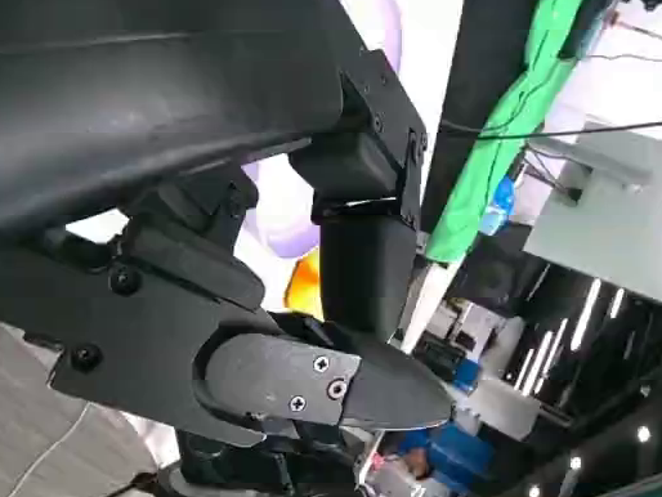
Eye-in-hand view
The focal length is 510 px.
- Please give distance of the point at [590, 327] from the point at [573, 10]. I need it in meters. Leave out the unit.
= 4.78
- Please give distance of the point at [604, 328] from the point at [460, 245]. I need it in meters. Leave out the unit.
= 4.48
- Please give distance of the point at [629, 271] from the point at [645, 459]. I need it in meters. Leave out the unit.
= 2.57
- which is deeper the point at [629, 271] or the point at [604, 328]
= point at [604, 328]
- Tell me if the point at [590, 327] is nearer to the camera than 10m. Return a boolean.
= True
